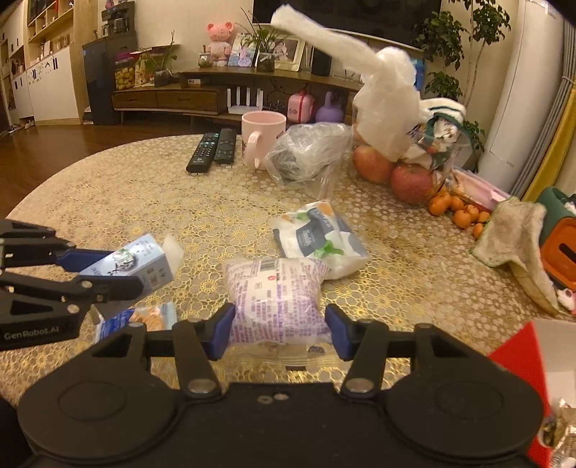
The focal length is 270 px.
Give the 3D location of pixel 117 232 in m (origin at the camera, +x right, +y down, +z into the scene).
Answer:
(-0.245, -0.020, 0.343)

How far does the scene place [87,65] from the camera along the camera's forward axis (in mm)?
1602

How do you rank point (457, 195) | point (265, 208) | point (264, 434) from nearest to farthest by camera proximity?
point (264, 434) → point (265, 208) → point (457, 195)

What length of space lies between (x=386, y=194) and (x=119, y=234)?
0.456 metres

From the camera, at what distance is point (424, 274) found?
1.094 ft

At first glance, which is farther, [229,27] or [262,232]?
[229,27]

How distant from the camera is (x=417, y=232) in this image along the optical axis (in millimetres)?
396

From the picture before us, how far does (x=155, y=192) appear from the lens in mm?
421

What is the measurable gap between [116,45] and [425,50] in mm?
2431

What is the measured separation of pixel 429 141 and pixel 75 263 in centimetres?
48.9

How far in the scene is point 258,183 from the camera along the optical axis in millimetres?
454

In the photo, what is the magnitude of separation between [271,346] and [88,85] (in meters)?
3.000

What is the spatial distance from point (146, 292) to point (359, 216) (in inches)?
12.98

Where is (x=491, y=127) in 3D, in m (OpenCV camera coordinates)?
(1.278, -0.728, 1.149)

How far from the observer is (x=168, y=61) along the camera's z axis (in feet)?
5.610

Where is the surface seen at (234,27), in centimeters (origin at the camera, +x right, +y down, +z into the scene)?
(-35.3, -159.1, 145.1)

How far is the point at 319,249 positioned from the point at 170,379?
20.2 centimetres

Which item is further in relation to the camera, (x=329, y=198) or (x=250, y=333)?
(x=329, y=198)

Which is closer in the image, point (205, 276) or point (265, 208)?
point (205, 276)

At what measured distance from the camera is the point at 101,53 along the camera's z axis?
4.895 feet

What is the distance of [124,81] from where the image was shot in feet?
5.552

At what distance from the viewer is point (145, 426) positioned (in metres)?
0.039

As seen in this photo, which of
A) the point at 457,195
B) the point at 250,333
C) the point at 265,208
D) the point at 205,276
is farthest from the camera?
the point at 457,195
